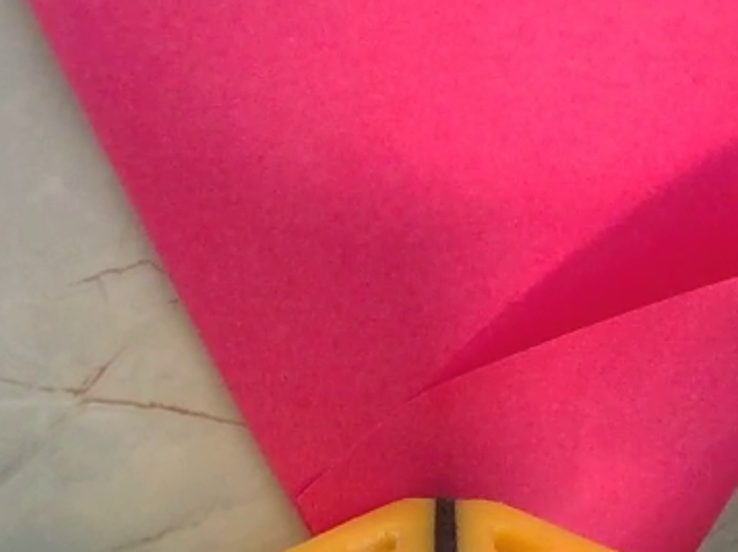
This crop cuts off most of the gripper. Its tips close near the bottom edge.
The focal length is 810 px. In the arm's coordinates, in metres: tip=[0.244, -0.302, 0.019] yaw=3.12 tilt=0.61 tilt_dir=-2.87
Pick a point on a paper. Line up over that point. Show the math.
Paper: pixel (519, 81)
Going straight down, the gripper lands at: (435, 533)
Gap right in the image ≈ 0.010 m
Gap up in the image ≈ 0.051 m
Image right, in the arm's axes = (cos(yaw), sin(yaw)) = (cos(3.12), sin(3.12)) = (-1.000, 0.022)
Image up, in the arm's axes = (-sin(yaw), cos(yaw)) = (-0.022, -1.000)
Move = gap right × image right + gap up × image up = 0.010 × (-1.000, 0.022) + 0.051 × (-0.022, -1.000) = (-0.011, -0.051) m
New position = tip + move = (0.244, -0.302) + (-0.011, -0.051) = (0.233, -0.353) m
Distance to move = √((-0.011)² + (-0.051)²) = 0.052 m
Lined up before moving (within 0.02 m)? 0.052 ≥ 0.02, so no
